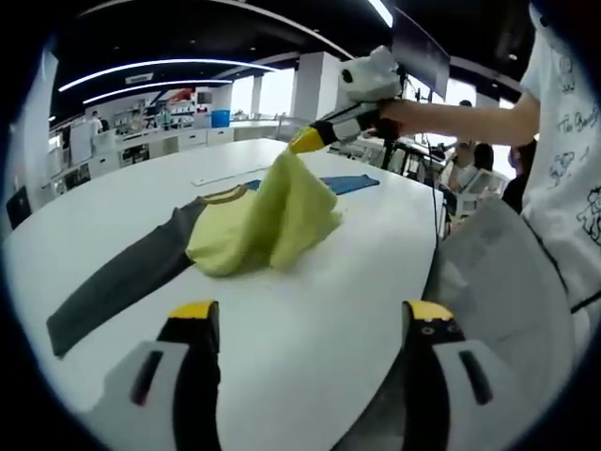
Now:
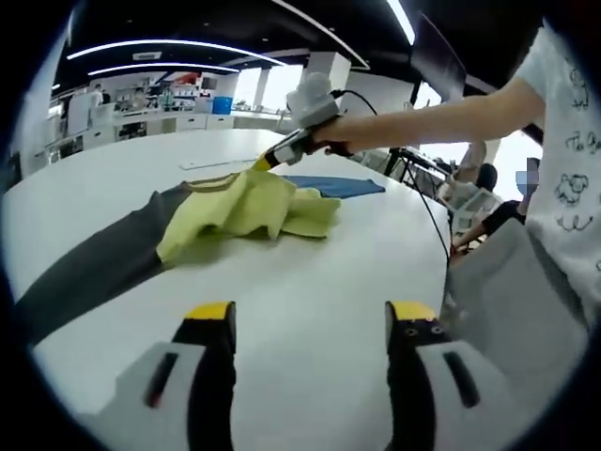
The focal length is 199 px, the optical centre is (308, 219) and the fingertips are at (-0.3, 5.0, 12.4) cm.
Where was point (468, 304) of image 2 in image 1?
[454, 285]
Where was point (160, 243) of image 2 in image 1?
[183, 254]
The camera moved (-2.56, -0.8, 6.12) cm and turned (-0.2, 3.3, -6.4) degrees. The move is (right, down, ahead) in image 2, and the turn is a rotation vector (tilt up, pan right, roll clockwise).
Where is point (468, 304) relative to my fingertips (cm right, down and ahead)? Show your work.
Same point in image 1: (454, 285)
Lens distortion: too large to triangulate
Depth by eye: about 19.7 cm
Right of the camera: about 23.1 cm
Down from the camera: about 12.4 cm
From the fingertips = (right, down, depth) - fingertips = (23.1, 12.4, 19.7) - (-0.3, 5.0, 12.4) = (23.4, 7.4, 7.3) cm
If I closed now, would that point be between the fingertips? no
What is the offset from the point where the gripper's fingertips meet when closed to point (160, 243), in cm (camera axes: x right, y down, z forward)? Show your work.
Same point in image 1: (183, 254)
Lens distortion: too large to triangulate
Depth by eye: about 19.1 cm
Right of the camera: about -18.1 cm
Down from the camera: about 3.0 cm
From the fingertips = (right, down, depth) - fingertips = (-18.1, 3.0, 19.1) - (-0.3, 5.0, 12.4) = (-17.8, -2.0, 6.7) cm
If I closed now, would that point be between the fingertips? no
